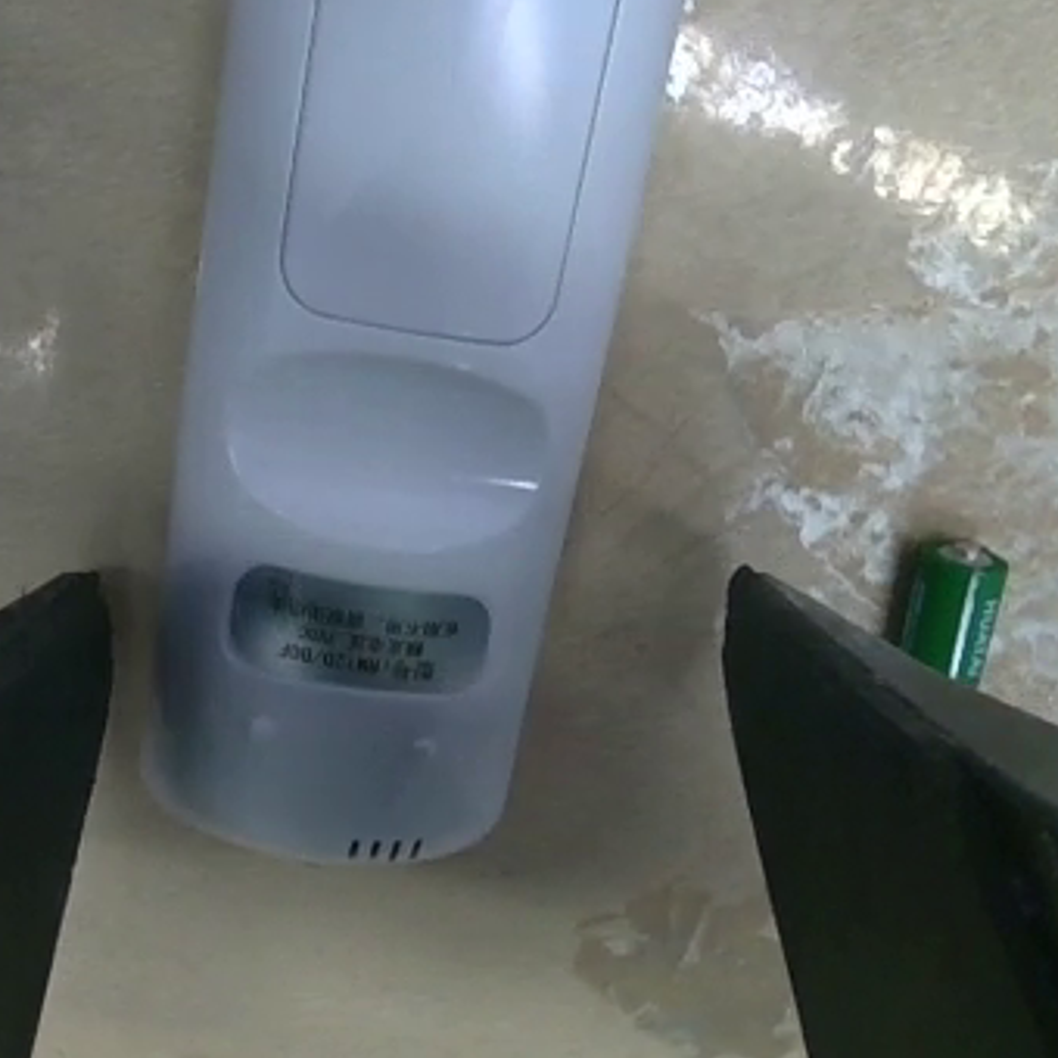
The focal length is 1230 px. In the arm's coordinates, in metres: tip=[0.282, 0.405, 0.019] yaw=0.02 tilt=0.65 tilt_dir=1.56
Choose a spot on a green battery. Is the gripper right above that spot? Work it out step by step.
Green battery: pixel (956, 574)
Where the gripper would land: (414, 601)
Error right in the picture ≈ 0.065 m
Error up in the picture ≈ 0.005 m
Picture right, in the arm's axes = (cos(yaw), sin(yaw)) = (cos(0.02), sin(0.02)) = (1.000, 0.020)
Picture up, in the arm's axes = (-sin(yaw), cos(yaw)) = (-0.020, 1.000)
Move = error right × picture right + error up × picture up = 0.065 × (1.000, 0.020) + 0.005 × (-0.020, 1.000) = (0.065, 0.006) m
Target = tip + move = (0.282, 0.405) + (0.065, 0.006) = (0.347, 0.411) m
Distance to move = √(0.065² + 0.006²) = 0.065 m
Lined up (within 0.02 m)? 0.065 ≥ 0.02, so no
